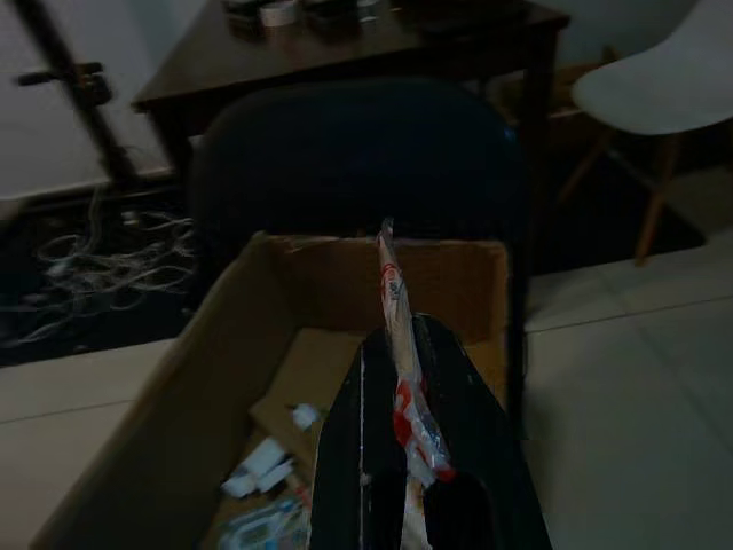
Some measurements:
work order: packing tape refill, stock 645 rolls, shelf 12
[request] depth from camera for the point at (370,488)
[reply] 2.4 inches
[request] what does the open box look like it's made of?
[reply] brown cardboard
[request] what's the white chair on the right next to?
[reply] it's next to the dark wooden table.
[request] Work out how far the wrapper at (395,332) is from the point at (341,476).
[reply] 1.1 inches
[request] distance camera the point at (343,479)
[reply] 2.5 inches
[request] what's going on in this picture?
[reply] a dark gripper is holding a crumpled clear, white and red plastic wrapper over an open box with bits of trash in it, in a dim room with a table and chairs.
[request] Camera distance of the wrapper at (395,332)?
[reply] 3.3 inches
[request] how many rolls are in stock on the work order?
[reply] the work order lists 645 rolls in stock.
